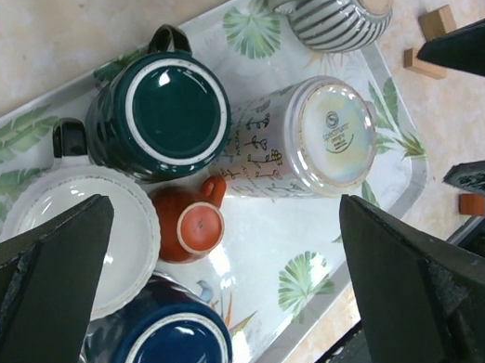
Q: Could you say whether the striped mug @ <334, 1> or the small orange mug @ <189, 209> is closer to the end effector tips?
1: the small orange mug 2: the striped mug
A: 1
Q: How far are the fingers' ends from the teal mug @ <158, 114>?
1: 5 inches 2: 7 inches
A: 1
